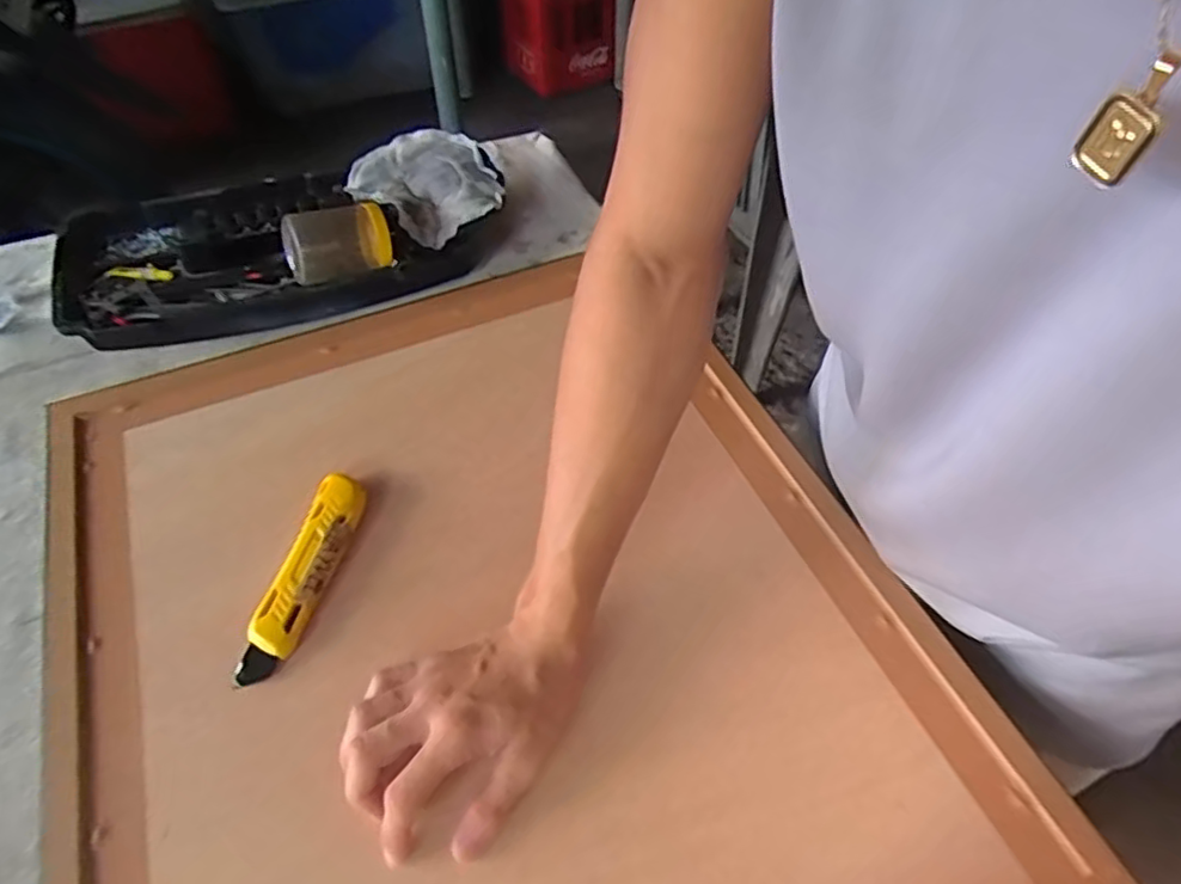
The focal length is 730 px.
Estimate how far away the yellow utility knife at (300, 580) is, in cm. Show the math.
Edges: (353, 478), (247, 685)
Actual size across the line of sight ≈ 15.1 cm
Apparent size = √((353 − 247)² + (685 − 478)²) = 233 px
Depth = focal length × actual size ÷ apparent size = 730 × 15.1 ÷ 233 = 47.3 cm
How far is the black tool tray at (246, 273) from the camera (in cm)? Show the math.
Edges: (52, 298), (487, 226)
Actual size across the line of sight ≈ 40.3 cm
Apparent size = √((487 − 52)² + (298 − 226)²) = 441 px
Depth = focal length × actual size ÷ apparent size = 730 × 40.3 ÷ 441 = 66.7 cm
